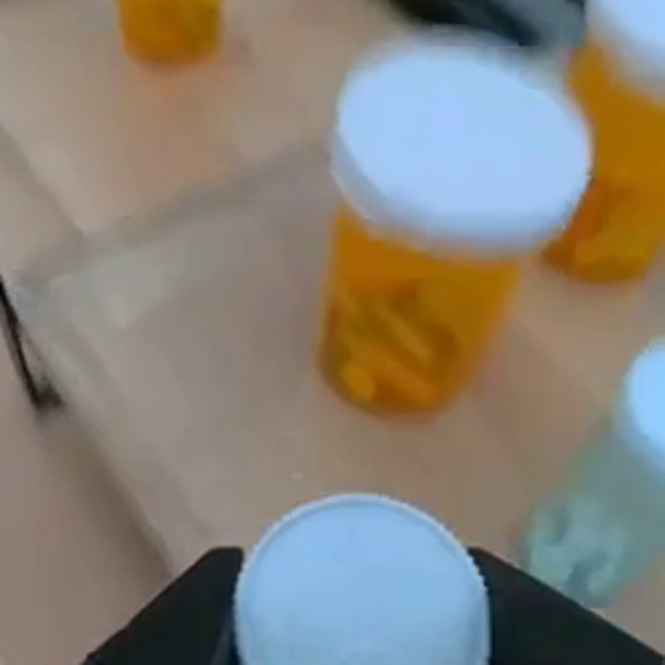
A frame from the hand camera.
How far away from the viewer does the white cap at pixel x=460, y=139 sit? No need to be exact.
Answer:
15 cm
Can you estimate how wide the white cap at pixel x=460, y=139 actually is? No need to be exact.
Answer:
4 cm
